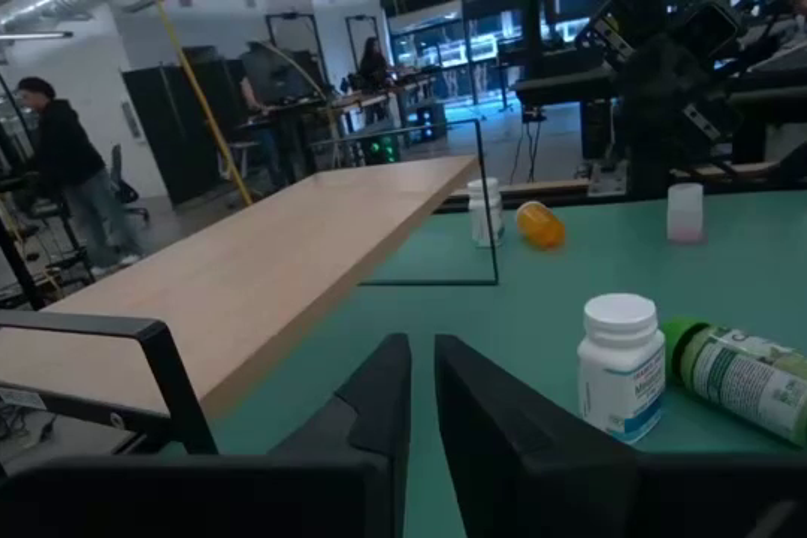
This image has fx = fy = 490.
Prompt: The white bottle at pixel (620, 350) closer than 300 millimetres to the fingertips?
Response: yes

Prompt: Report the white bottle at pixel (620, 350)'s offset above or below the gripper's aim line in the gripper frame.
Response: 81 millimetres down

